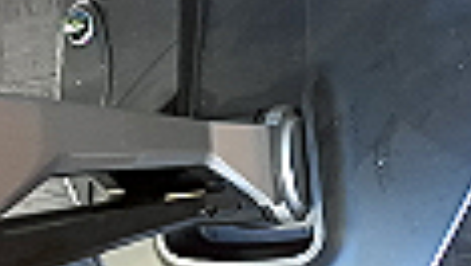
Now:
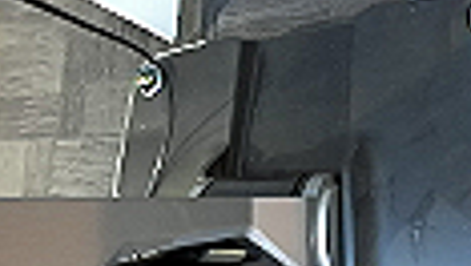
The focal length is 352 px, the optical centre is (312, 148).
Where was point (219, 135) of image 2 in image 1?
[166, 81]
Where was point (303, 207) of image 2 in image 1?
[266, 135]
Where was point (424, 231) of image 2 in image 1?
[388, 155]
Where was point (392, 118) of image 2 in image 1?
[350, 47]
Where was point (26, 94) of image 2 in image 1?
out of view
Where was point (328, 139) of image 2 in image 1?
[284, 76]
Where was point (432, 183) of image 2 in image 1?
[394, 108]
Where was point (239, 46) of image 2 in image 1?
out of view
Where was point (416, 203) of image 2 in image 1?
[379, 130]
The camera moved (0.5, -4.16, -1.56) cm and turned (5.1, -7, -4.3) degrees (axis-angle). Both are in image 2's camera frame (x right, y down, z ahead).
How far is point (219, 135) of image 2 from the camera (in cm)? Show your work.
Match in image 1: (166, 81)
Lens distortion: small
With the camera's turn undone = (166, 81) rotated by (-5.1, 7, 4.3) degrees = (220, 106)
Parallax in y = 106 - 135 = -29 px
Pixels from centre = 106 - 148 = -42 px
Depth = (focal length * move down - pixels from centre * move ahead) / parallax = (352 * (-4.16) - (-42) * (-1.56)) / (-29) = (-1464.32 - 65.52) / (-29) = -1529.84 / (-29) = 52.8 cm
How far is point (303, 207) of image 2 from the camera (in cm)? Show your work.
Match in image 1: (266, 135)
Lens distortion: small
With the camera's turn undone = (266, 135) rotated by (-5.1, 7, 4.3) degrees = (309, 165)
Parallax in y = 165 - 207 = -42 px
Pixels from centre = 165 - 148 = 17 px
Depth = (focal length * move down - pixels from centre * move ahead) / parallax = (352 * (-4.16) - 17 * (-1.56)) / (-42) = (-1464.32 - (-26.52)) / (-42) = -1437.8 / (-42) = 34.2 cm
